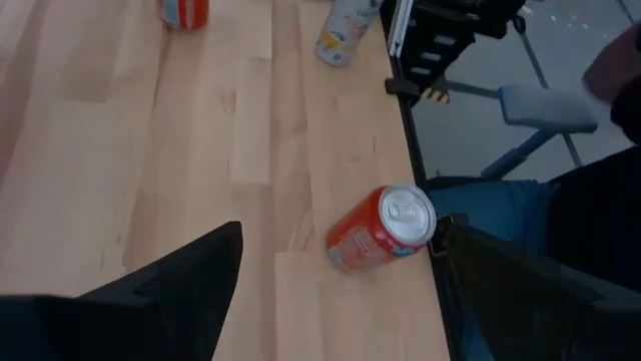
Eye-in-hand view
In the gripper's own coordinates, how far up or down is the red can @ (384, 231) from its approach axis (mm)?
71 millimetres down
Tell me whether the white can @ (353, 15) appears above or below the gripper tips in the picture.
above
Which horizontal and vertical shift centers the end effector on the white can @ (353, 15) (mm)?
26 millimetres right, 116 millimetres up
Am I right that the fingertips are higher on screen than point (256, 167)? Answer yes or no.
no
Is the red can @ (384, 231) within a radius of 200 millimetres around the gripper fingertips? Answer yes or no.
yes
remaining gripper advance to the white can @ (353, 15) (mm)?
356 millimetres
